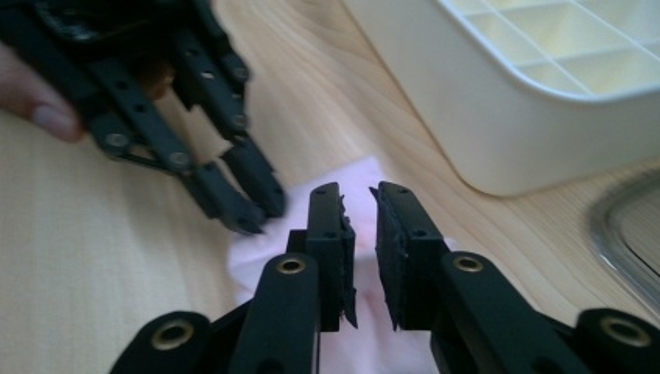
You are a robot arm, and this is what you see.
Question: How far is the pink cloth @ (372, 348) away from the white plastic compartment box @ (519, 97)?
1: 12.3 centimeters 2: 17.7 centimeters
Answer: 1

